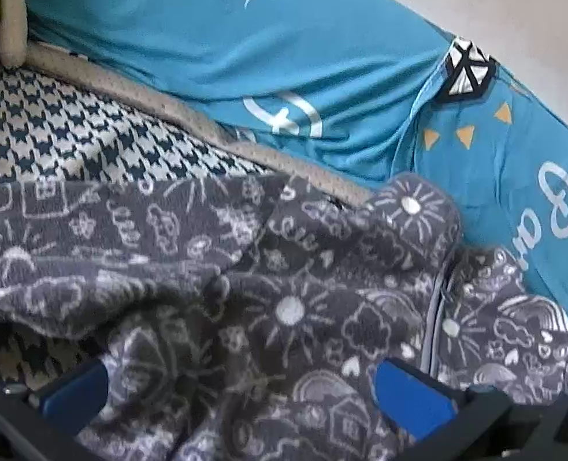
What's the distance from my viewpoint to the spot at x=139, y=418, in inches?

6.7 inches

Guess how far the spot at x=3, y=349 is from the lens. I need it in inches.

6.9 inches

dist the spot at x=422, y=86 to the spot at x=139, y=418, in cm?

33.7 centimetres

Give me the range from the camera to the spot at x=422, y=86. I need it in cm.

35.4 centimetres

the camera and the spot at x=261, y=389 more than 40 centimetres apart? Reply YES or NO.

NO

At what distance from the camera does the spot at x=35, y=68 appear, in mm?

327 millimetres

